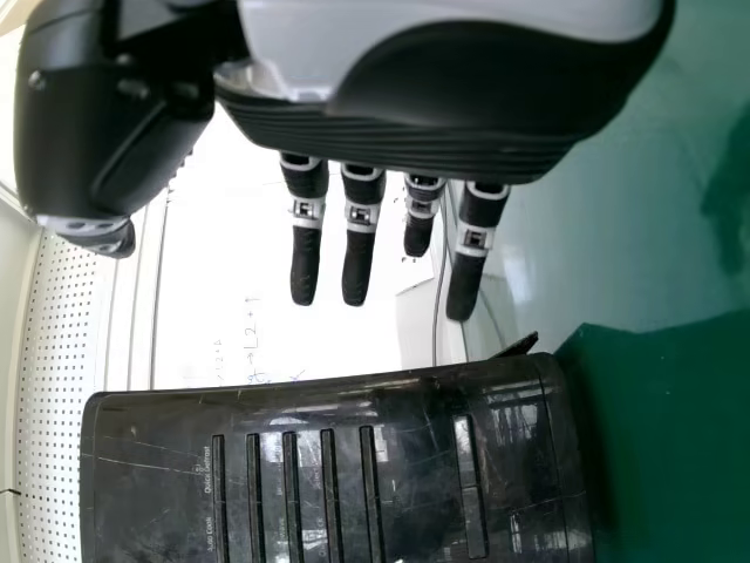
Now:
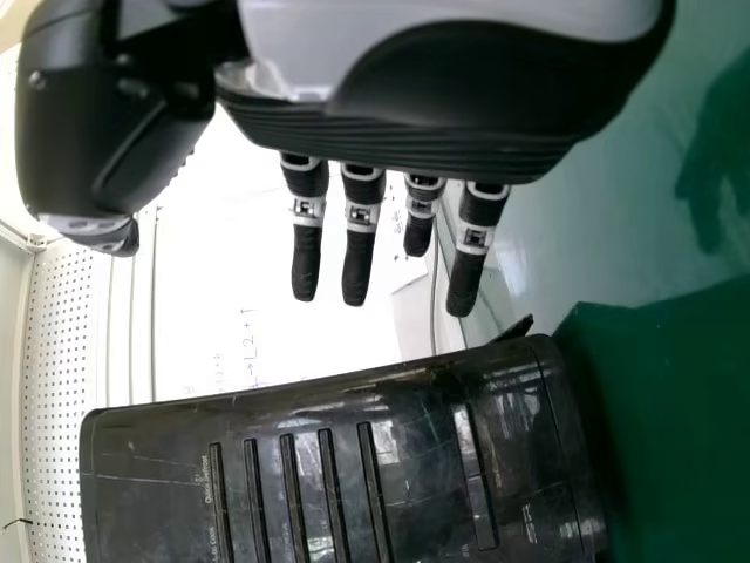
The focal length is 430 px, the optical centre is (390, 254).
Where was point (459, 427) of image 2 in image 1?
[459, 438]
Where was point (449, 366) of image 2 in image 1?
[453, 378]
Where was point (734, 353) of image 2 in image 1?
[732, 392]
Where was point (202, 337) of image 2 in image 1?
[204, 322]
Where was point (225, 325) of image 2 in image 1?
[228, 312]
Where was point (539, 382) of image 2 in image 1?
[540, 400]
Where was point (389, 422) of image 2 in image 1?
[391, 428]
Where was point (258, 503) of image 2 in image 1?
[256, 497]
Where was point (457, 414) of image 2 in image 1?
[458, 425]
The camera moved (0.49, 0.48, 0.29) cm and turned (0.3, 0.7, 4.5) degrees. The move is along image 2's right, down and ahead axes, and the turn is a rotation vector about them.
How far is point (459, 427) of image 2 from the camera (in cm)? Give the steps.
In image 1: (459, 438)
Lens distortion: too large to triangulate
Depth ≈ 18.0 cm
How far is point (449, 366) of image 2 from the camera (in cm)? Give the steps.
In image 1: (453, 378)
Lens distortion: small
Corrected for the turn = (453, 378) rotated by (-0.3, -0.7, -4.5) degrees = (457, 375)
Parallax in y = 375 − 366 = 9 px, too small to triangulate
Depth ≈ 19.6 cm
